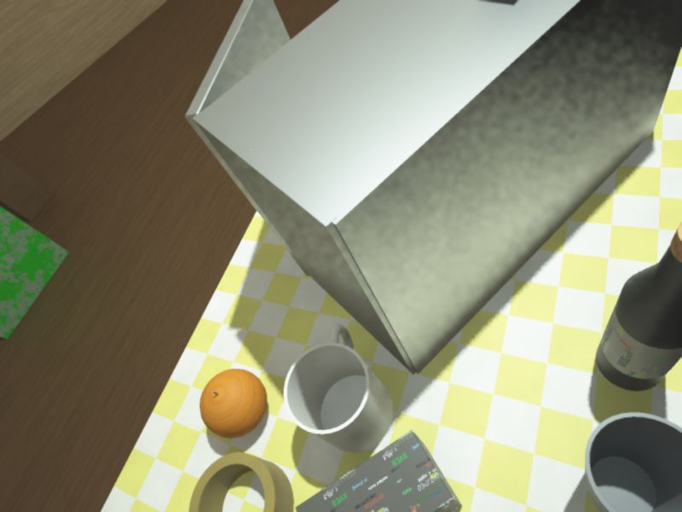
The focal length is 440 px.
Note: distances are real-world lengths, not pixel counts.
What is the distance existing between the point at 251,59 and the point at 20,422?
5.879 ft

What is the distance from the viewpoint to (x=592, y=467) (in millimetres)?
410

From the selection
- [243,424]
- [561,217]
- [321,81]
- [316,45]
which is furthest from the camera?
[561,217]

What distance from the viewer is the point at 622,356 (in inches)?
15.28

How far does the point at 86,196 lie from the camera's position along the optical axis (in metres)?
2.294

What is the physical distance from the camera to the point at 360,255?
30.9 cm

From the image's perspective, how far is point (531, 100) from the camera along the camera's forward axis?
343 millimetres

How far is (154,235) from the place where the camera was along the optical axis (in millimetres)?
1958

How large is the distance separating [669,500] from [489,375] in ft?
0.578

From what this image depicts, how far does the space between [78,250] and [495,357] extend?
211.6 centimetres

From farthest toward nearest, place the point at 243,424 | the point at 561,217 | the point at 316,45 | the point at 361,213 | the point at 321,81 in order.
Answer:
the point at 561,217
the point at 243,424
the point at 316,45
the point at 321,81
the point at 361,213

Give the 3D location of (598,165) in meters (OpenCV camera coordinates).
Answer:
(0.303, -0.106, 0.520)

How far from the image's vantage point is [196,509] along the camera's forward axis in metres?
0.460

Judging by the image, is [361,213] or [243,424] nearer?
[361,213]

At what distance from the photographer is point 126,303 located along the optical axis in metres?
1.788

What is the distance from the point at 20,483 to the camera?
1.494 m

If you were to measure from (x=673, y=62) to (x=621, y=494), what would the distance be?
45.7 cm

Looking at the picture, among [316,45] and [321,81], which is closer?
[321,81]

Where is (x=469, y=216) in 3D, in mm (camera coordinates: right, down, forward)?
(110, -34, 381)

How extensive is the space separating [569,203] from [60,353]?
1.904 metres

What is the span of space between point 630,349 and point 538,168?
6.95 inches

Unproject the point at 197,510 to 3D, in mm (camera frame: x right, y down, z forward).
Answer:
(-149, 264, 459)
